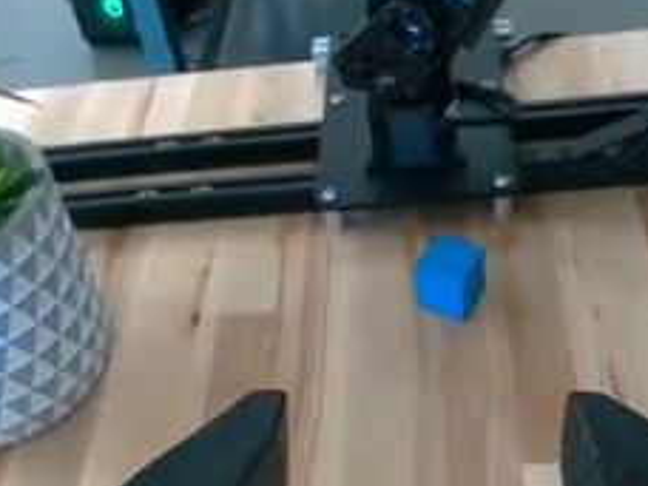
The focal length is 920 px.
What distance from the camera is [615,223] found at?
0.559 meters

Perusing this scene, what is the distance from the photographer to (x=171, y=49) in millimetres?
1805

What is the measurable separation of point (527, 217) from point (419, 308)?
10.1 centimetres

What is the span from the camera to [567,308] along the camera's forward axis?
51.3 cm

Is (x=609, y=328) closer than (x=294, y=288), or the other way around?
(x=609, y=328)

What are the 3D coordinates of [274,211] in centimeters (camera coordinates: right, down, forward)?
(-3.3, -2.0, 61.7)

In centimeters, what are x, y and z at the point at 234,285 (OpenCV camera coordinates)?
(-5.5, 2.7, 57.1)

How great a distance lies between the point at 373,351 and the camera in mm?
514

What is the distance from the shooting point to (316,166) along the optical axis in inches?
23.84

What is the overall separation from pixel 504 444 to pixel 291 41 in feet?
6.232

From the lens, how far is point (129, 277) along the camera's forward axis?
0.594m

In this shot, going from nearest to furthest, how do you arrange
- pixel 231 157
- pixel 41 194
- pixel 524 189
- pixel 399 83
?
pixel 41 194 → pixel 399 83 → pixel 524 189 → pixel 231 157

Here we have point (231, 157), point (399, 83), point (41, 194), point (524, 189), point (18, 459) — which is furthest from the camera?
point (231, 157)

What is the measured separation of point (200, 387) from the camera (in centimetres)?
51.2

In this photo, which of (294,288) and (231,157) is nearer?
(294,288)

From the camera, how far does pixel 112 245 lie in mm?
619

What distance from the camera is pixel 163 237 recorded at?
2.031ft

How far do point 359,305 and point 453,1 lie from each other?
0.179m

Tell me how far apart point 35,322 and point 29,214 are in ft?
0.183

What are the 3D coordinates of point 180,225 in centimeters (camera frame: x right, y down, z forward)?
(-9.6, -1.1, 62.4)

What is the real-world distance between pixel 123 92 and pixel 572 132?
0.365 m

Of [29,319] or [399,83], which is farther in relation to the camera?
[399,83]

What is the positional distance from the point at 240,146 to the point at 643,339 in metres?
0.307
